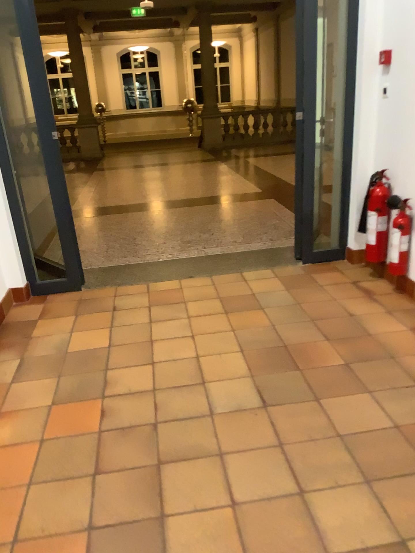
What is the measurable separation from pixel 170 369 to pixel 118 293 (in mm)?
1146

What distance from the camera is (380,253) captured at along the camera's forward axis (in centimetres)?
336

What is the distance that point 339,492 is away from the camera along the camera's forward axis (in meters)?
1.64

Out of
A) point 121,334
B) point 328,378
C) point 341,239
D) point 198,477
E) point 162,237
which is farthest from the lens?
point 162,237

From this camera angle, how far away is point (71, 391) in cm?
232

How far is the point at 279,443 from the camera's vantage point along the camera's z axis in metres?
1.89

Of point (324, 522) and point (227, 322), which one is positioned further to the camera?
point (227, 322)

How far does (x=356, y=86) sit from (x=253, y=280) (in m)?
1.59

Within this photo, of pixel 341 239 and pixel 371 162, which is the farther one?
pixel 341 239

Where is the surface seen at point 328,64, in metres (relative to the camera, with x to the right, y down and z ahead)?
(1.05, -1.78, 3.95)

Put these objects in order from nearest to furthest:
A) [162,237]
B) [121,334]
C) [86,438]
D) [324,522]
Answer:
[324,522] → [86,438] → [121,334] → [162,237]

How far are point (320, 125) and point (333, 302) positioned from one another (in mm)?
1873

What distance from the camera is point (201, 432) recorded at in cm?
198

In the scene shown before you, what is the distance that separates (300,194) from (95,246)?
2.04 m

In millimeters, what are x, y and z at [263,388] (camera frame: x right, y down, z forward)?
(279, 579, 2236)

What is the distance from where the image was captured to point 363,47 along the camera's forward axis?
316cm

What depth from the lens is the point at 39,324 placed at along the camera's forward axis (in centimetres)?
304

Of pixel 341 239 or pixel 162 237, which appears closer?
pixel 341 239

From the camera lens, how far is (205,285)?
137 inches

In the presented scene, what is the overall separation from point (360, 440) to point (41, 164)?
108 inches

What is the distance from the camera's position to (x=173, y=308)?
3137 millimetres

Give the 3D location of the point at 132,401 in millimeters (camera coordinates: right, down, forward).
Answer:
(-361, 636, 2211)

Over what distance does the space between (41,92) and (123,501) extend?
8.54 ft
